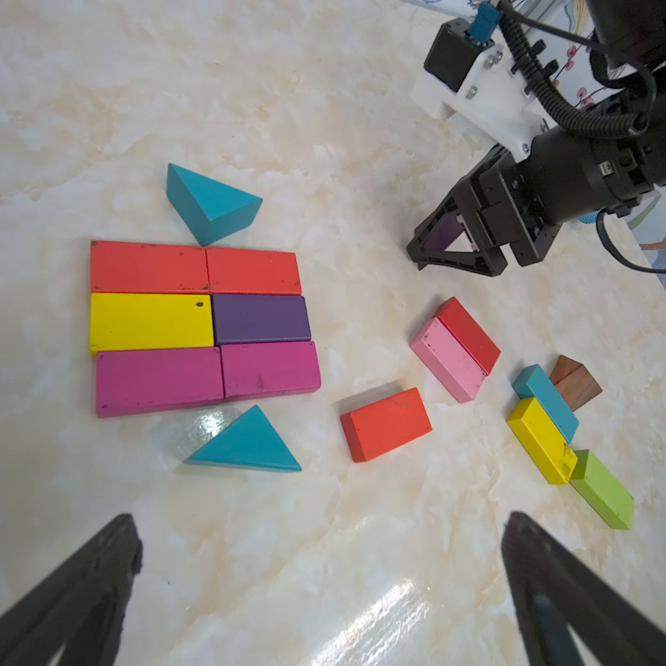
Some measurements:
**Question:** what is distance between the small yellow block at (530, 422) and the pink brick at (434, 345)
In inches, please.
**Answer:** 4.1 inches.

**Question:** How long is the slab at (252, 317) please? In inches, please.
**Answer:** 2.3 inches.

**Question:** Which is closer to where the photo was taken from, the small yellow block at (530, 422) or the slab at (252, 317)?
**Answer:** The slab.

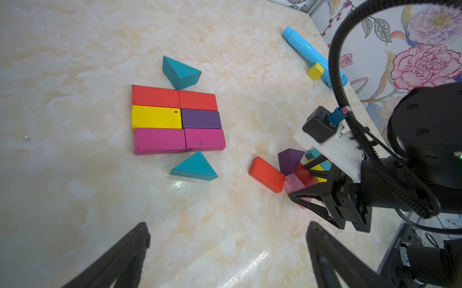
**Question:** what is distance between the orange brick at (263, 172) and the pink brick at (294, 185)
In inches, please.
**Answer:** 2.4 inches.

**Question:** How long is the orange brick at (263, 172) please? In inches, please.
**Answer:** 2.5 inches.

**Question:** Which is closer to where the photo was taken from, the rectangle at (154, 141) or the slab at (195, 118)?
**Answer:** The rectangle.

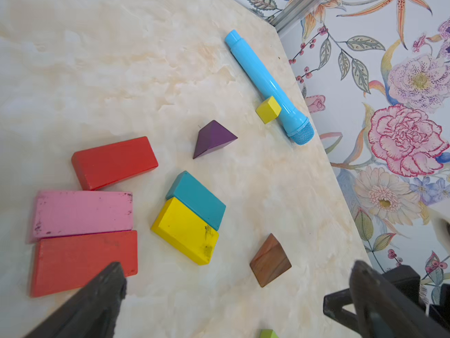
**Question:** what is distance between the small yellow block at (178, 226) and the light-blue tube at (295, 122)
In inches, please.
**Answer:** 11.3 inches.

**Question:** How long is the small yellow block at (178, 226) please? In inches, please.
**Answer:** 2.4 inches.

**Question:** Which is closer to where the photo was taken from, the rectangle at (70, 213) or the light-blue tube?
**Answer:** The rectangle.

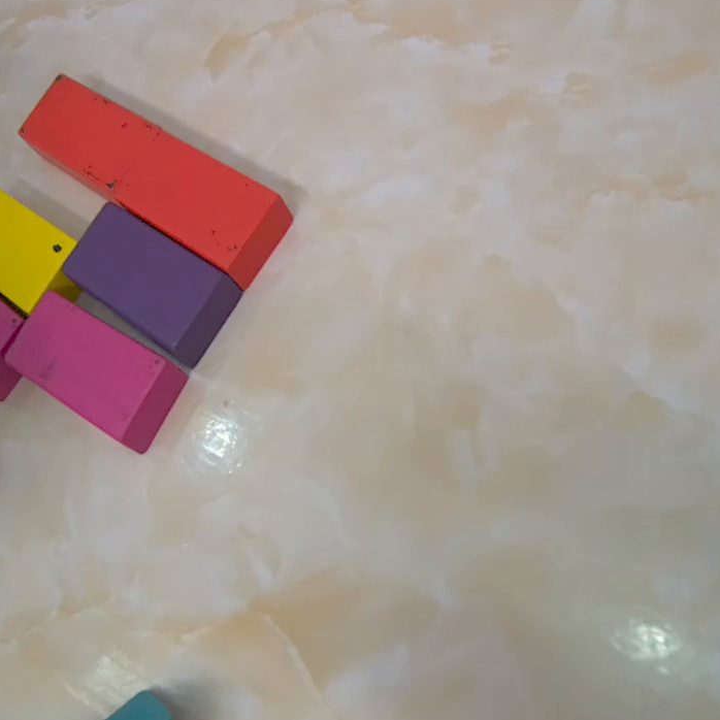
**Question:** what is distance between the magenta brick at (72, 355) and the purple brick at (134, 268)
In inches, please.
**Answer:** 1.3 inches.

